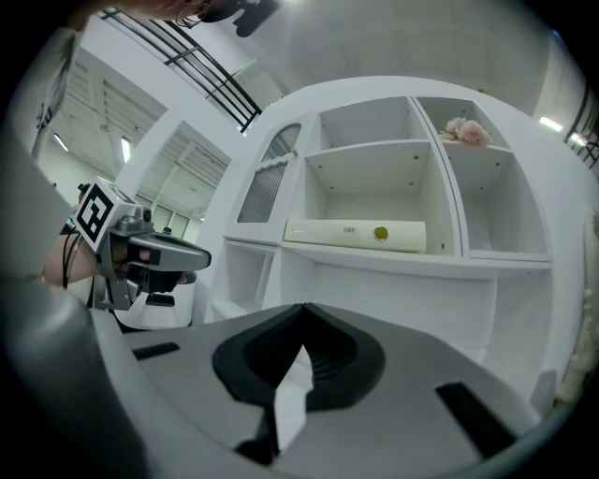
Operator: How far is the spot at pixel <354, 264> located from the spot at pixel <372, 201>?
a: 13.4 cm
b: 28.0 cm
c: 123.1 cm
d: 58.8 cm
Robot: b: 28.0 cm
Operator: Checking: how far is the spot at pixel <214, 149> from my camera right now?
a: 143.7 cm
b: 78.0 cm
Robot: a: 143.7 cm
Operator: What's the camera's distance to the spot at pixel <389, 223>?
a: 24.8 cm
b: 16.0 cm
Robot: a: 24.8 cm
Operator: Tell me how far into the scene the spot at pixel <354, 264> sits, measured from the camera.
a: 38.4 cm
b: 71.2 cm
Robot: a: 38.4 cm
Operator: Tell me which of the spot at pixel <214, 247> and the spot at pixel <180, 289> sits nearer to the lens.
a: the spot at pixel <214, 247>
b: the spot at pixel <180, 289>
Robot: b: the spot at pixel <180, 289>
Operator: How far from the spot at pixel <180, 289> is the spot at pixel <389, 223>?
a: 102.0 cm
b: 160.4 cm
Robot: a: 102.0 cm
Operator: How much distance separates the camera from the spot at pixel <303, 204>?
a: 29.2 cm
b: 18.9 cm
c: 69.7 cm
d: 45.1 cm
Robot: d: 45.1 cm
